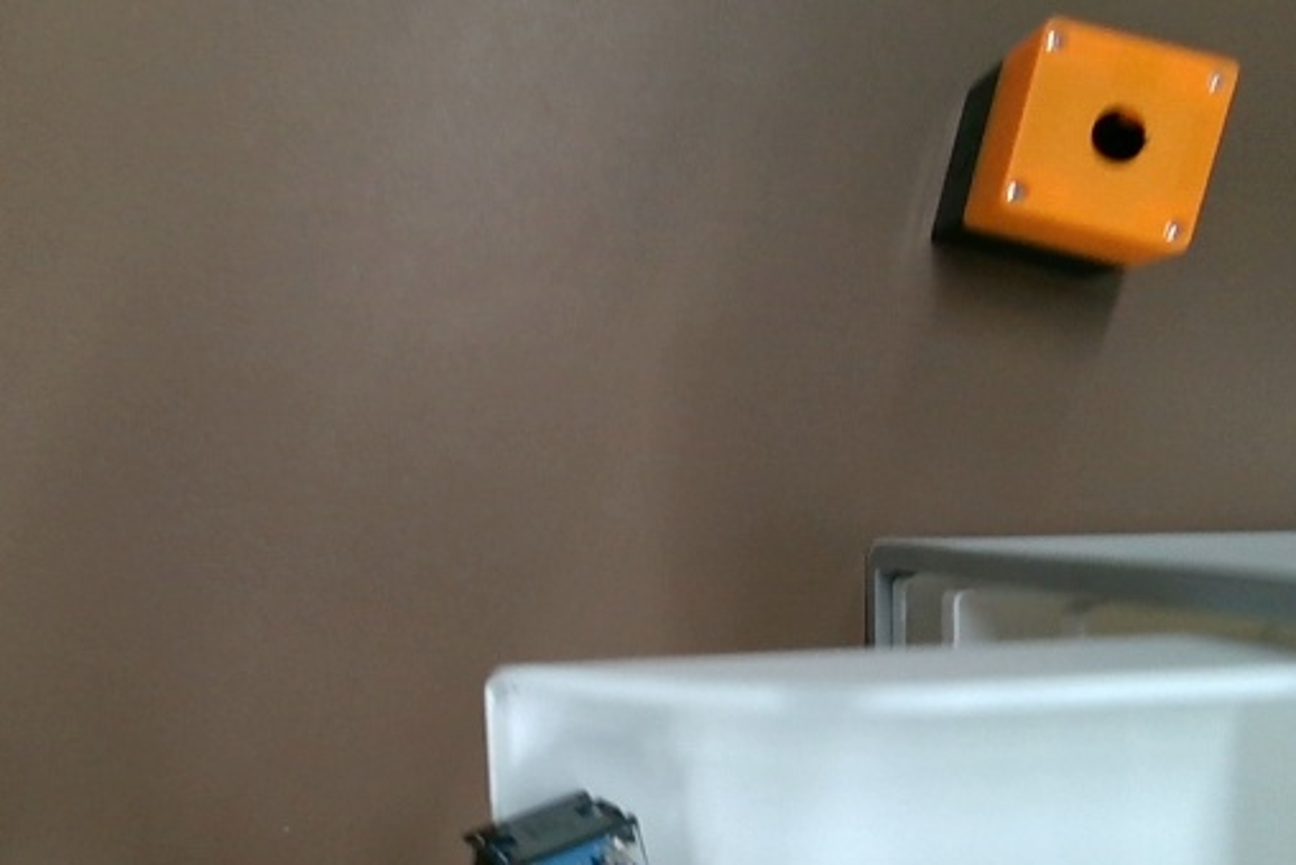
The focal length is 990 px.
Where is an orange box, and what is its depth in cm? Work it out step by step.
Pixel: (1093, 144)
Edges: (963, 119), (1209, 179)
Apparent span = sqrt((1209 - 963)^2 + (179 - 119)^2) = 253 px
Real span: about 9.8 cm
Depth = focal length * real span / apparent span = 990 * 9.8 / 253 = 38.3 cm
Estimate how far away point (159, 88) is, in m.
0.43
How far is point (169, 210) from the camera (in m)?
0.44
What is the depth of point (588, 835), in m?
0.21
